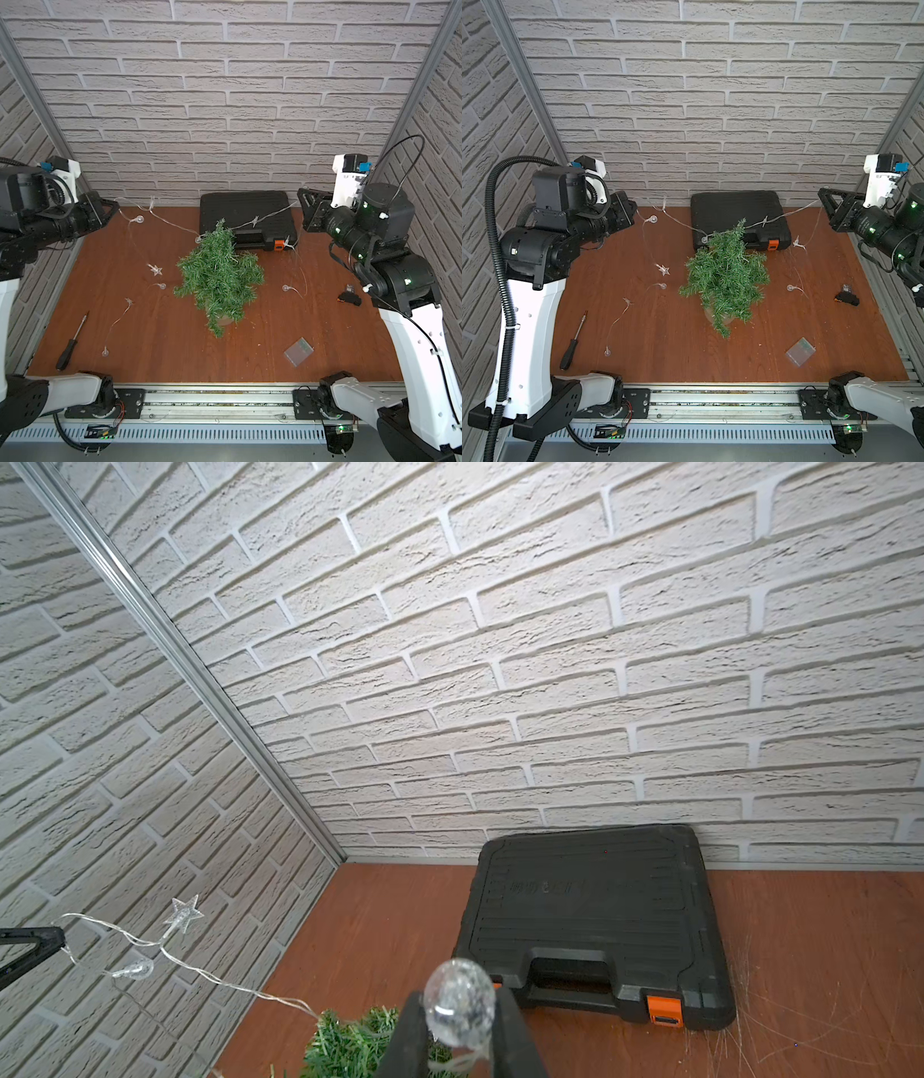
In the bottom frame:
**How far from the camera would you say the round bulb near (x=460, y=1001) is? Answer in a sentence.**
The distance from the camera to the round bulb near (x=460, y=1001) is 9.2 centimeters.

**Grasp planning: width of the round bulb near (x=460, y=1001)? Answer in a sentence.**
The round bulb near (x=460, y=1001) has a width of 1.8 centimeters.

